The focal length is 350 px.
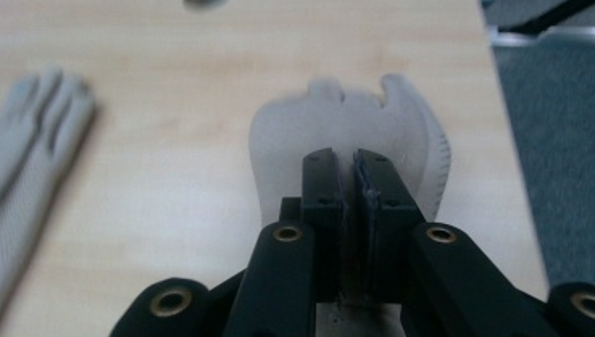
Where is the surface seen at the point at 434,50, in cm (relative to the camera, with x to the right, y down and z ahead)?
(10.6, -9.1, 26.6)

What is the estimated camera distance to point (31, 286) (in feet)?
0.67

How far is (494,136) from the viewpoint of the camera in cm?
21.8

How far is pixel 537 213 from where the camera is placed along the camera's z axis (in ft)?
2.62

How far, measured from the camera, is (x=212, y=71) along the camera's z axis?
0.931 ft

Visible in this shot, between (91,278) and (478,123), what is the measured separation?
0.25 m

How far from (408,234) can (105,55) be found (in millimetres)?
324

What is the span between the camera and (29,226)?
22.4cm

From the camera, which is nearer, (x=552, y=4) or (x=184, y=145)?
(x=184, y=145)

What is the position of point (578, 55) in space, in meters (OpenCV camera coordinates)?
(0.862, -0.347, 1.037)

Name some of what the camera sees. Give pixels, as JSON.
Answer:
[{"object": "beige glove", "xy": [355, 129]}]

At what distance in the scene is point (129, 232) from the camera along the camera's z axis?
0.702 feet

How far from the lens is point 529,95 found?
0.98m

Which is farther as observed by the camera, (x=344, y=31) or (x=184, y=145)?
(x=344, y=31)

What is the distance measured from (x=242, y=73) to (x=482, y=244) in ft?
0.68

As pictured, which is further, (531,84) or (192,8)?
(531,84)

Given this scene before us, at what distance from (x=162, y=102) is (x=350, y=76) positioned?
14.6cm

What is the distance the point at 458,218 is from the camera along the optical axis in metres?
0.19
